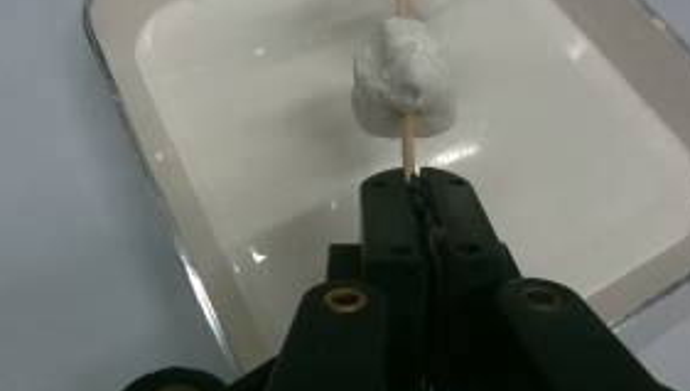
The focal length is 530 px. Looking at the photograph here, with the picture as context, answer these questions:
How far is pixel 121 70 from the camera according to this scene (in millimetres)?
144

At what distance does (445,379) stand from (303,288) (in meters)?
0.056

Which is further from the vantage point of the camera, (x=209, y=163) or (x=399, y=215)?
(x=209, y=163)

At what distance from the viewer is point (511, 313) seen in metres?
0.067

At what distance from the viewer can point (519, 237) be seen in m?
0.139

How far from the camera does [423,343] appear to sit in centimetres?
7.8

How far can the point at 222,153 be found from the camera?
14.4 centimetres

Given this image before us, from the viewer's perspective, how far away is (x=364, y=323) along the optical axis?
0.217ft

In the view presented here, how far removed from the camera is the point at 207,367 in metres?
0.119

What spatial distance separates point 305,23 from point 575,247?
0.104 meters

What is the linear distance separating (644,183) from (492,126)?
0.046 m

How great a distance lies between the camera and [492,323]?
7.2cm

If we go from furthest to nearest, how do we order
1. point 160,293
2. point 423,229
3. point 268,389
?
point 160,293 > point 423,229 > point 268,389

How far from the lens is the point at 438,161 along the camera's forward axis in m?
0.148

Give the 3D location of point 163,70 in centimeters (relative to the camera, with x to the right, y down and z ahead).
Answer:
(-5.2, -3.6, 15.4)

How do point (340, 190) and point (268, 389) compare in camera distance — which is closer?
point (268, 389)

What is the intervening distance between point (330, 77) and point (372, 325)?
10.6cm

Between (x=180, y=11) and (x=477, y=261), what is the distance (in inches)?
5.13

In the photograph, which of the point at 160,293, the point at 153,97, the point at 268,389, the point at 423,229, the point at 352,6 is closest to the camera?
the point at 268,389

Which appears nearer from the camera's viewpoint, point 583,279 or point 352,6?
point 583,279

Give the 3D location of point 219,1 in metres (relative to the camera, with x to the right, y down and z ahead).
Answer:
(-0.039, -0.061, 0.168)

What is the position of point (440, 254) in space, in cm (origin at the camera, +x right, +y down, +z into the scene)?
(1.4, 0.9, 7.9)

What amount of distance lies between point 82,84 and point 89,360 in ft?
0.255
